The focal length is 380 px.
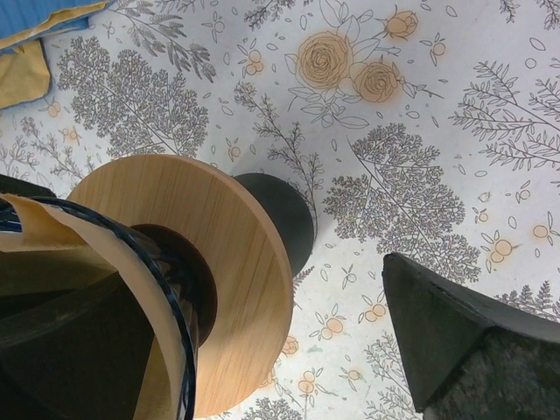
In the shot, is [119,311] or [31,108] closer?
[119,311]

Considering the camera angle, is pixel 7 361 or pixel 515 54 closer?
pixel 7 361

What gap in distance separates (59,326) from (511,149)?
0.873 ft

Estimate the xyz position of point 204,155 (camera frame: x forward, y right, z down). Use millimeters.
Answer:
(305, -61, -44)

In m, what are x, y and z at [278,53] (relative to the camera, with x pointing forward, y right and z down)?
(0.277, -0.001, -0.114)

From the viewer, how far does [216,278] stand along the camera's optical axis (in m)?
0.154

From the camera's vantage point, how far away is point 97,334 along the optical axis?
91 mm

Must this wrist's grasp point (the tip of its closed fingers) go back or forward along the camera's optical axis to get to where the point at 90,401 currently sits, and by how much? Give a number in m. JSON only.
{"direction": "back", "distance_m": 0.061}

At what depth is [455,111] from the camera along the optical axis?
25.1 cm

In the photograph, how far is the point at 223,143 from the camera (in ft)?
0.980

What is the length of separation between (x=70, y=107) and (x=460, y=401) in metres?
0.362

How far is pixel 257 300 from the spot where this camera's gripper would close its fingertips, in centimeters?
1.7

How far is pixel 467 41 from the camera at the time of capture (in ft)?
0.799

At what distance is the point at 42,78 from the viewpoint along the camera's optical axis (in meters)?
0.332

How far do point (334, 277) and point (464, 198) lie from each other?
4.24 inches

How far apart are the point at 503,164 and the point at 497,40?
0.255 feet

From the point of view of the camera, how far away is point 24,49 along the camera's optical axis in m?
0.331

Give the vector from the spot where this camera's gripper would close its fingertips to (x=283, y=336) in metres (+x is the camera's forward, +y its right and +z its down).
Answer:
(0.001, 0.003, 0.030)

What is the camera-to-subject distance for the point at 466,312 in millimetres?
85

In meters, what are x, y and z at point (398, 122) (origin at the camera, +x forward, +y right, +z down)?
(0.262, 0.082, -0.061)

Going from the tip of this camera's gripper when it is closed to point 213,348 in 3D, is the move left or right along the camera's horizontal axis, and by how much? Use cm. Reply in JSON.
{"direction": "left", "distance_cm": 2.6}

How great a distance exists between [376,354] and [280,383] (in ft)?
0.282

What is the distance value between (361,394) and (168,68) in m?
0.302

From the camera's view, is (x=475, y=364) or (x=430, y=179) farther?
(x=430, y=179)

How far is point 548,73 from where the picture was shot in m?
0.234

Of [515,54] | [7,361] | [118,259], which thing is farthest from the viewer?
[515,54]

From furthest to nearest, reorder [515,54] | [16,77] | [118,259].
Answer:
[16,77], [515,54], [118,259]
